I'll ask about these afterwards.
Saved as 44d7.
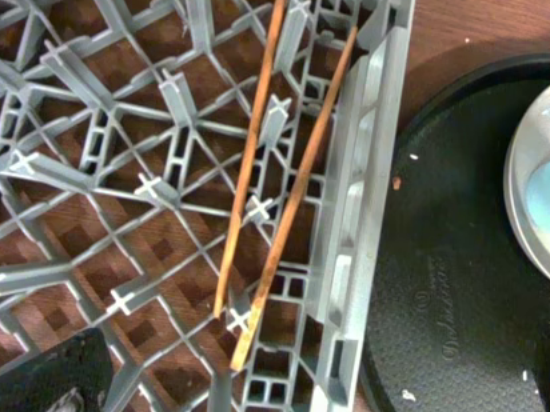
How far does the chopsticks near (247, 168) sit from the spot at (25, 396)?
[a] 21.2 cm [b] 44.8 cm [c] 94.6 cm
[a]
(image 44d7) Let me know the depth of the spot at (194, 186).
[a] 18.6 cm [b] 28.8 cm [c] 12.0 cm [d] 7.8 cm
[b]
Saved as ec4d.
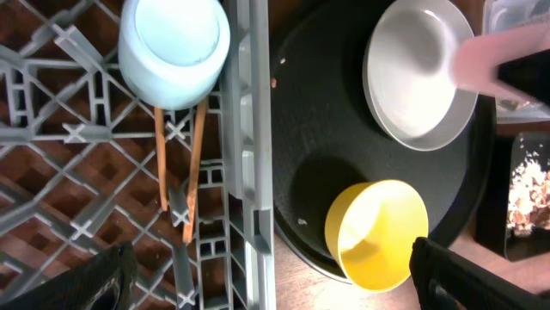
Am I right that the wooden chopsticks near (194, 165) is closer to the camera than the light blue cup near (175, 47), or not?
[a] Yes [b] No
[b]
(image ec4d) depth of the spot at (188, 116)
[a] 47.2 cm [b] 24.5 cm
[b]
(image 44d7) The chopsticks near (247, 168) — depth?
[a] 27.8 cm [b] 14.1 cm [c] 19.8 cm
[a]
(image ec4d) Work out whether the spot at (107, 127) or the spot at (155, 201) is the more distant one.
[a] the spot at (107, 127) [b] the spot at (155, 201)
[b]
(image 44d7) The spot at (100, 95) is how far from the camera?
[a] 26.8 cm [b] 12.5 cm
[a]
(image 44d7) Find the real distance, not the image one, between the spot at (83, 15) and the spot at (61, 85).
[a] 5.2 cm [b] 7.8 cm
[a]
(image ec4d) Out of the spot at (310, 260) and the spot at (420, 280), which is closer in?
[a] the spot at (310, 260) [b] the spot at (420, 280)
[b]
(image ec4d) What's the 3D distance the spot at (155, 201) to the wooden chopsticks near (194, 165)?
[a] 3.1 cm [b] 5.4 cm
[b]
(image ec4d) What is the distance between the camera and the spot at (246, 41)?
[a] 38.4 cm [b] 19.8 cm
[b]
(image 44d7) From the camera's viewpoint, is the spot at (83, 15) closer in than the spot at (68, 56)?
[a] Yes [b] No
[b]
